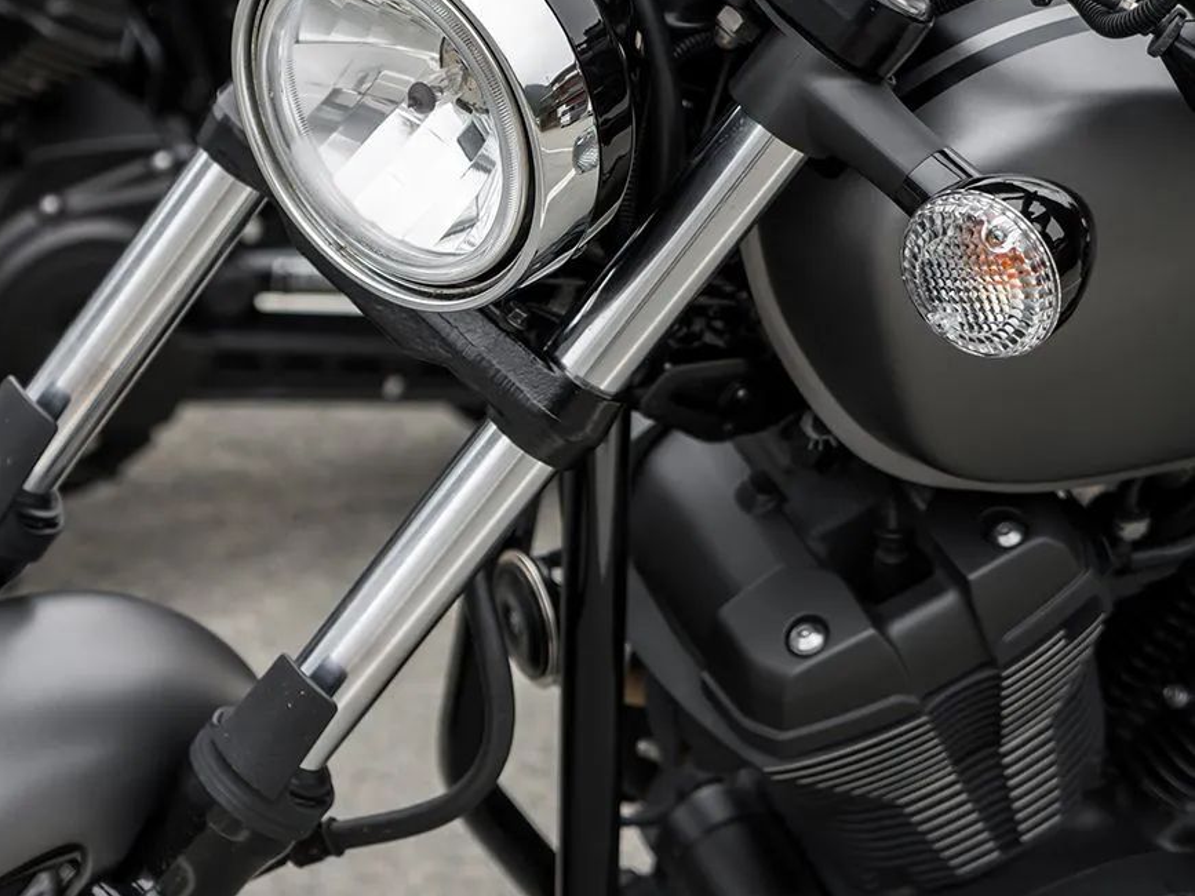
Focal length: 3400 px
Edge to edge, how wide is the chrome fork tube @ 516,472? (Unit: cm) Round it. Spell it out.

four centimetres

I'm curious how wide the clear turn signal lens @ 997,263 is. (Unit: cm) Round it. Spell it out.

eight centimetres

